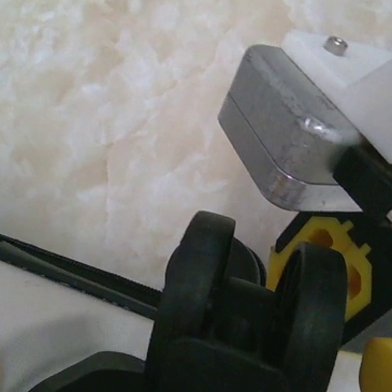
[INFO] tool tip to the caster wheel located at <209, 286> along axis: 18 millimeters
